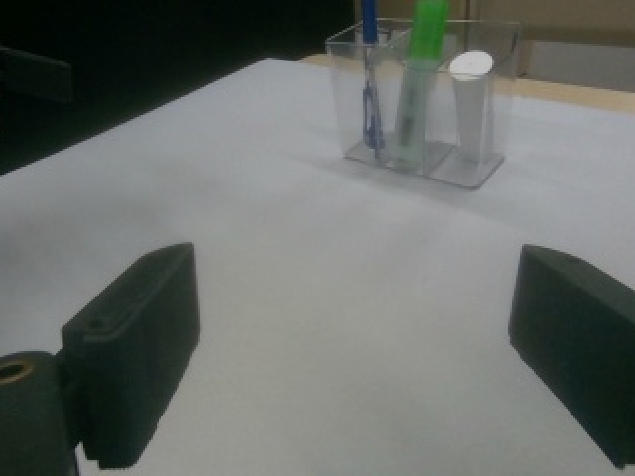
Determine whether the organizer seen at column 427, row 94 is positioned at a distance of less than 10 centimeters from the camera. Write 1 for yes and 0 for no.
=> 0
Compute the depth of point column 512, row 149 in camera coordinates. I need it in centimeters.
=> It's roughly 35.6 centimeters from the lens.
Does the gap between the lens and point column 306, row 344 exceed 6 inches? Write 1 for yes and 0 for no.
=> 1
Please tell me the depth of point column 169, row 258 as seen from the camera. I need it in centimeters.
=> Roughly 8.3 centimeters.
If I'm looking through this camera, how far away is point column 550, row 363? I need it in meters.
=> I'd say 0.083 meters.
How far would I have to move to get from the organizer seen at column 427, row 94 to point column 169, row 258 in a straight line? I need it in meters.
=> Just about 0.258 meters.
